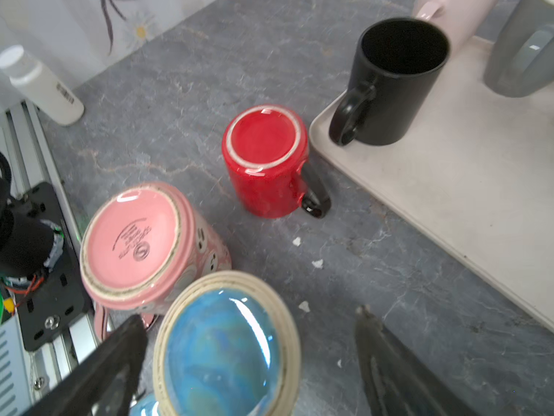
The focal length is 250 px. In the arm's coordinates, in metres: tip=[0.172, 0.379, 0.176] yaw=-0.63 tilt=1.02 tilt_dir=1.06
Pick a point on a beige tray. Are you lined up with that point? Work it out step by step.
Beige tray: pixel (486, 174)
Where the gripper would land if lowered straight down: (263, 337)
Error right in the picture ≈ 0.231 m
Error up in the picture ≈ 0.148 m
Picture right, in the arm's axes = (cos(yaw), sin(yaw)) = (cos(-0.63), sin(-0.63)) = (0.808, -0.589)
Picture up, in the arm's axes = (-sin(yaw), cos(yaw)) = (0.589, 0.808)
Move = error right * picture right + error up * picture up = 0.231 * (0.808, -0.589) + 0.148 * (0.589, 0.808) = (0.274, -0.016) m
New position = tip + move = (0.172, 0.379) + (0.274, -0.016) = (0.446, 0.363) m
Length of the move = sqrt(0.274^2 + (-0.016)^2) = 0.274 m
Lined up (within 0.02 m)? 0.274 >= 0.02, so no
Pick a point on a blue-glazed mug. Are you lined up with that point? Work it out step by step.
Blue-glazed mug: pixel (226, 347)
Where the gripper would land if lowered straight down: (263, 337)
Error right in the picture ≈ -0.021 m
Error up in the picture ≈ -0.004 m
Picture right, in the arm's axes = (cos(yaw), sin(yaw)) = (cos(-0.63), sin(-0.63)) = (0.808, -0.589)
Picture up, in the arm's axes = (-sin(yaw), cos(yaw)) = (0.589, 0.808)
Move = error right * picture right + error up * picture up = -0.021 * (0.808, -0.589) + (-0.004) * (0.589, 0.808) = (-0.019, 0.009) m
New position = tip + move = (0.172, 0.379) + (-0.019, 0.009) = (0.153, 0.388) m
Length of the move = sqrt((-0.019)^2 + 0.009^2) = 0.021 m
Lined up (within 0.02 m)? 0.021 >= 0.02, so no
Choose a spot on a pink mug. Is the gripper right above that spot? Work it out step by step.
Pink mug: pixel (150, 246)
Where the gripper would land if lowered straight down: (263, 337)
Error right in the picture ≈ -0.079 m
Error up in the picture ≈ 0.052 m
Picture right, in the arm's axes = (cos(yaw), sin(yaw)) = (cos(-0.63), sin(-0.63)) = (0.808, -0.589)
Picture up, in the arm's axes = (-sin(yaw), cos(yaw)) = (0.589, 0.808)
Move = error right * picture right + error up * picture up = -0.079 * (0.808, -0.589) + 0.052 * (0.589, 0.808) = (-0.033, 0.089) m
New position = tip + move = (0.172, 0.379) + (-0.033, 0.089) = (0.139, 0.468) m
Length of the move = sqrt((-0.033)^2 + 0.089^2) = 0.095 m
Lined up (within 0.02 m)? 0.095 >= 0.02, so no
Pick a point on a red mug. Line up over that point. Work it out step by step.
Red mug: pixel (275, 180)
Where the gripper would land if lowered straight down: (263, 337)
Error right in the picture ≈ 0.010 m
Error up in the picture ≈ 0.119 m
Picture right, in the arm's axes = (cos(yaw), sin(yaw)) = (cos(-0.63), sin(-0.63)) = (0.808, -0.589)
Picture up, in the arm's axes = (-sin(yaw), cos(yaw)) = (0.589, 0.808)
Move = error right * picture right + error up * picture up = 0.010 * (0.808, -0.589) + 0.119 * (0.589, 0.808) = (0.078, 0.090) m
New position = tip + move = (0.172, 0.379) + (0.078, 0.090) = (0.250, 0.469) m
Length of the move = sqrt(0.078^2 + 0.090^2) = 0.119 m
Lined up to begin with (within 0.02 m)? 0.119 >= 0.02, so no
